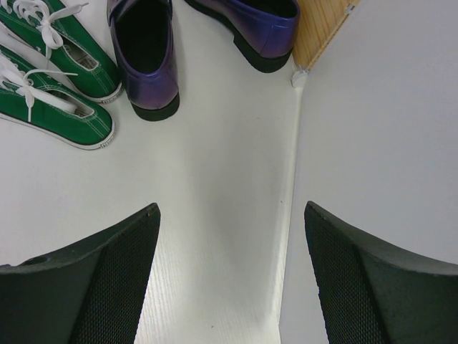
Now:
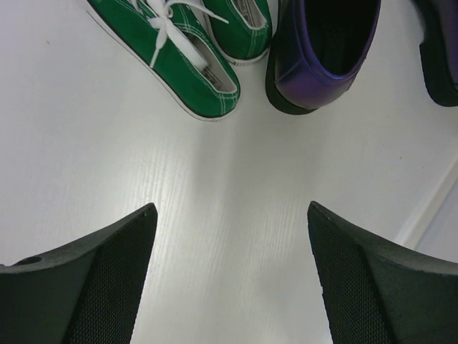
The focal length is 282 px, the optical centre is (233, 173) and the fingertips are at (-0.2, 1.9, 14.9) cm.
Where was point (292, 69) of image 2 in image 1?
[129, 86]
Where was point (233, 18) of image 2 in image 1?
[79, 69]
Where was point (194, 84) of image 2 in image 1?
[69, 122]
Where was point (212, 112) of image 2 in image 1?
[93, 138]
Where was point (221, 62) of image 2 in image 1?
[83, 102]
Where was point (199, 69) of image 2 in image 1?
[69, 112]
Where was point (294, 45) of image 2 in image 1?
[122, 69]
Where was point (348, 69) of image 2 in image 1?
[160, 64]
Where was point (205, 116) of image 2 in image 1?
[90, 144]
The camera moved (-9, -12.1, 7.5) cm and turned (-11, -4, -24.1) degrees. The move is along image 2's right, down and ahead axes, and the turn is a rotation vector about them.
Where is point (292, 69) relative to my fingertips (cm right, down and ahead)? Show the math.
Same point in image 1: (129, 86)
Lens distortion: small
Corrected for the turn = (129, 86) rotated by (11, 4, 24.1) degrees = (201, -9)
Parallax in x = 201 - 292 = -91 px
Pixels from centre = 201 - 233 = -32 px
Depth = (focal length * move right - pixels from centre * move ahead) / parallax = (282 * (-9) - (-32) * 7.5) / (-91) = (-2538 - (-240)) / (-91) = -2298 / (-91) = 25.3 cm
Right of the camera = (x - centre x) * depth / focal length = (292 - 233) * 25.3 / 282 = 5.3 cm
Down from the camera = (y - centre y) * depth / focal length = (69 - 173) * 25.3 / 282 = -9.3 cm
Offset = (right, down, depth) - fingertips = (5.3, -9.3, 25.3) - (-0.2, 1.9, 14.9) = (5.5, -11.2, 10.4) cm
Would closing now pinch that exact spot? no
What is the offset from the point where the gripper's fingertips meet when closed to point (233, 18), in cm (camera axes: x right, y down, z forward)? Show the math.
Same point in image 1: (79, 69)
Lens distortion: small
Corrected for the turn = (79, 69) rotated by (11, 4, 24.1) degrees = (159, -49)
Parallax in x = 159 - 233 = -74 px
Pixels from centre = 159 - 233 = -74 px
Depth = (focal length * move right - pixels from centre * move ahead) / parallax = (282 * (-9) - (-74) * 7.5) / (-74) = (-2538 - (-555)) / (-74) = -1983 / (-74) = 26.8 cm
Right of the camera: about 0.0 cm
Down from the camera: about -14.9 cm
Offset = (right, down, depth) - fingertips = (0.0, -14.9, 26.8) - (-0.2, 1.9, 14.9) = (0.2, -16.8, 11.9) cm
Would closing now pinch that exact spot? no
